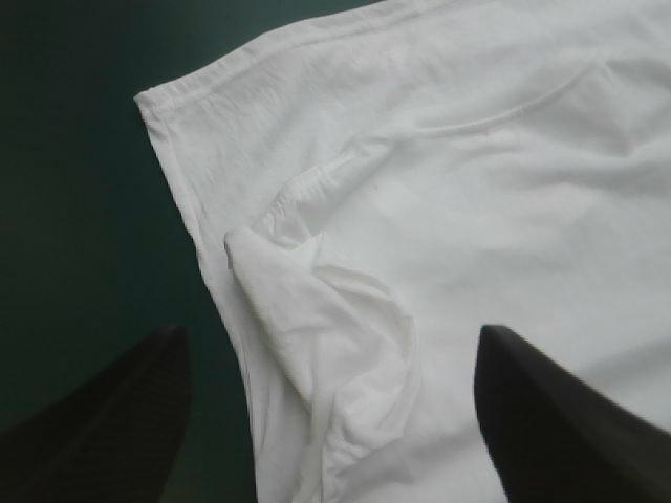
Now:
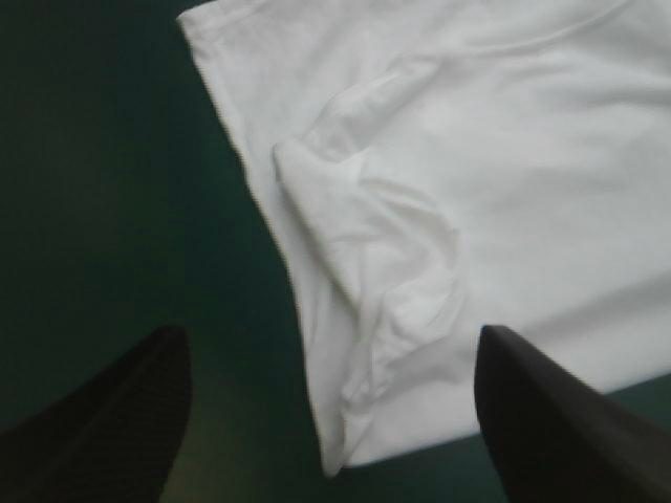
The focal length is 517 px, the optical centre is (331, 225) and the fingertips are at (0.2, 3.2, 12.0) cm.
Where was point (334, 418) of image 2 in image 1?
out of view
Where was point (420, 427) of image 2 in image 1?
out of view
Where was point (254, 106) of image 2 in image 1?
[209, 189]
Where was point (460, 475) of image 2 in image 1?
out of view
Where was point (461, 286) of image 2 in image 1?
[415, 378]
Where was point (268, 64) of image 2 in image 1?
[225, 145]
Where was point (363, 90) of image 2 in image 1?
[319, 173]
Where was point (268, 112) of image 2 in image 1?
[224, 196]
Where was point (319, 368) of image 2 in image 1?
[268, 475]
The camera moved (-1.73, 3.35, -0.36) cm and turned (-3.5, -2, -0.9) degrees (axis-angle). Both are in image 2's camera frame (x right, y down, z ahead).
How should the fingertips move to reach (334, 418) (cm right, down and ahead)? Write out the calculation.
Same point in image 1: out of view, so can't triangulate
Estimated depth: about 29.9 cm
Right of the camera = (x - centre x) * depth / focal length = (334 - 331) * 29.9 / 517 = 0.2 cm
Down from the camera = (y - centre y) * depth / focal length = (418 - 225) * 29.9 / 517 = 11.2 cm
From the fingertips = (right, down, depth) - fingertips = (0.2, 11.2, 29.9) - (0.2, 3.2, 12.0) = (0.0, 8.0, 17.9) cm
Would the fingertips close on that exact spot? no
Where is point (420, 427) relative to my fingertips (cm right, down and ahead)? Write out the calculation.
Same point in image 1: out of view, so can't triangulate
Estimated depth: about 30.2 cm
Right of the camera = (x - centre x) * depth / focal length = (420 - 331) * 30.2 / 517 = 5.2 cm
Down from the camera = (y - centre y) * depth / focal length = (427 - 225) * 30.2 / 517 = 11.8 cm
From the fingertips = (right, down, depth) - fingertips = (5.2, 11.8, 30.2) - (0.2, 3.2, 12.0) = (5.0, 8.6, 18.2) cm
Would the fingertips close on that exact spot? no
